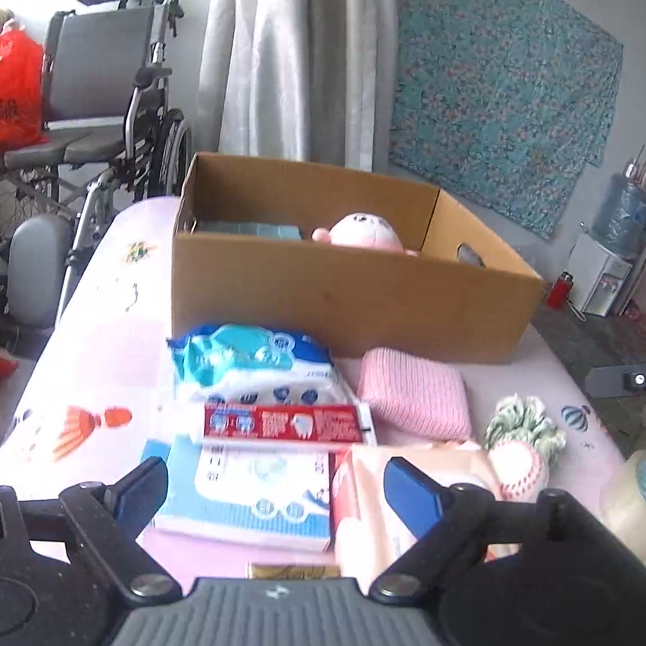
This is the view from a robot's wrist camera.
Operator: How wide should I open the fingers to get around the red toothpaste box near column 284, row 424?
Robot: 29 millimeters
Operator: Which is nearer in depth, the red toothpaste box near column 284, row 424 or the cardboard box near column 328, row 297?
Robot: The red toothpaste box
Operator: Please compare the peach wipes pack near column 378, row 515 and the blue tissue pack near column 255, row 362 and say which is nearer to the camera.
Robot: The peach wipes pack
